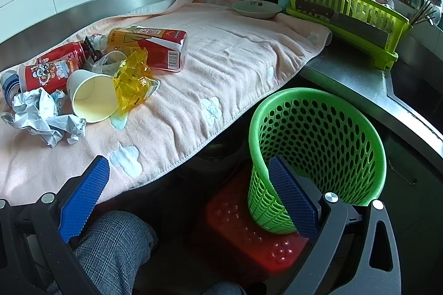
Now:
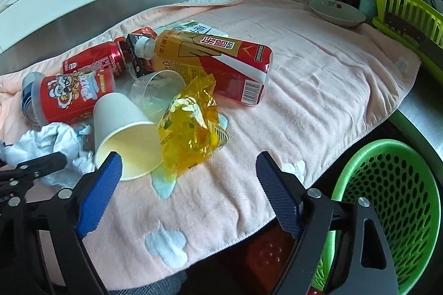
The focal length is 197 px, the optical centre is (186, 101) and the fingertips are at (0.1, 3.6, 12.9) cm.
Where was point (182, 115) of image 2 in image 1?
[127, 75]
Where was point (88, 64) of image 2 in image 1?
[57, 58]
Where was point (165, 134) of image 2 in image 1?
[117, 83]
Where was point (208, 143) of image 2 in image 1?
[146, 91]
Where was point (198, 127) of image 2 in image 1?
[138, 80]
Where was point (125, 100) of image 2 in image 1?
[88, 72]
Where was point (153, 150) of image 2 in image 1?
[110, 99]
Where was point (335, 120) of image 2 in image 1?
[241, 73]
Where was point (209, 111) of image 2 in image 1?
[145, 73]
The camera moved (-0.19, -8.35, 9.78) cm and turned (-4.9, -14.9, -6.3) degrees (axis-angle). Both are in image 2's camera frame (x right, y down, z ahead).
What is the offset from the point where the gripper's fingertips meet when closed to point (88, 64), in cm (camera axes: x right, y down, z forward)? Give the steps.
In image 1: (57, 58)
Lens distortion: too large to triangulate
Depth by eye ~ 28.3 cm
Right of the camera ~ -15.7 cm
Down from the camera ~ -6.0 cm
From the fingertips = (right, down, depth) - fingertips = (-15.7, -6.0, 28.3) - (0.1, 3.6, 12.9) = (-15.8, -9.6, 15.4) cm
If I closed now, would that point be between the fingertips? no
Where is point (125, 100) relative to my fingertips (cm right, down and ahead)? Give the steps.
In image 1: (88, 72)
Lens distortion: too large to triangulate
Depth by eye ~ 20.5 cm
Right of the camera ~ -6.7 cm
Down from the camera ~ -0.1 cm
From the fingertips = (right, down, depth) - fingertips = (-6.7, -0.1, 20.5) - (0.1, 3.6, 12.9) = (-6.8, -3.7, 7.6) cm
If I closed now, would that point be between the fingertips? no
